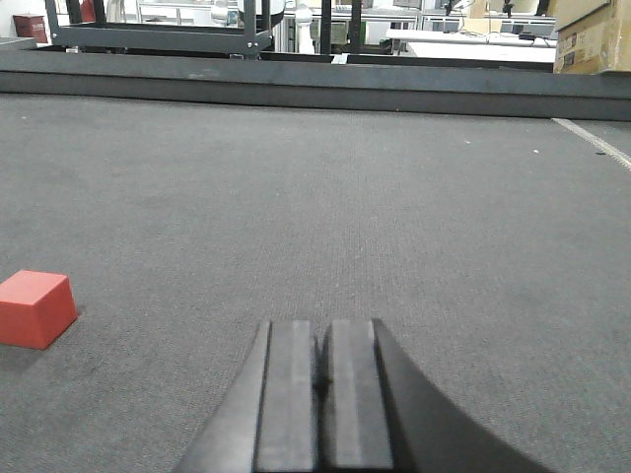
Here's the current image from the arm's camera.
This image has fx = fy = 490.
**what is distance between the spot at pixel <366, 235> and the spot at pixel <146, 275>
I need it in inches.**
Roughly 7.9 inches.

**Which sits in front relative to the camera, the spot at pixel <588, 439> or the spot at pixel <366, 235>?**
I'd say the spot at pixel <588, 439>.

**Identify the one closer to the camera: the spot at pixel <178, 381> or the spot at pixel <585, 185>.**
The spot at pixel <178, 381> is closer.

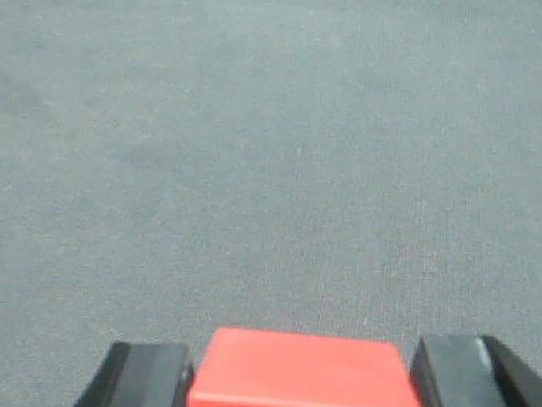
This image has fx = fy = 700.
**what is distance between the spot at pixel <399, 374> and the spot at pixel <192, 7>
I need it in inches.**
Roughly 29.2 inches.

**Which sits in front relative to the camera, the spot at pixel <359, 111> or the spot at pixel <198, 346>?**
I'd say the spot at pixel <198, 346>.

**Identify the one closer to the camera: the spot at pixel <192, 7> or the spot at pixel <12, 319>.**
The spot at pixel <12, 319> is closer.

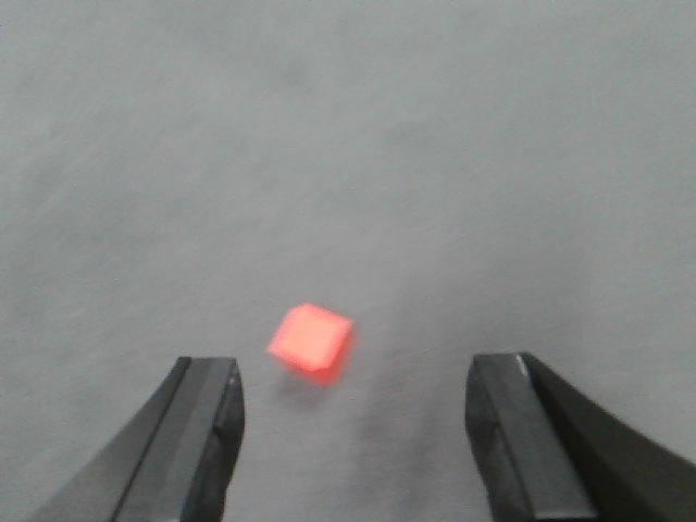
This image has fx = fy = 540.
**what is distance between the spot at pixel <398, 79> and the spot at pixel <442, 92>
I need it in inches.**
Roughly 1.8 inches.

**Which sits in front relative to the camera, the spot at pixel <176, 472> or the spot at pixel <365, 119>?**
I'd say the spot at pixel <176, 472>.

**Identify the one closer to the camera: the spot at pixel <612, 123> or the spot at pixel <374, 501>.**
The spot at pixel <374, 501> is closer.

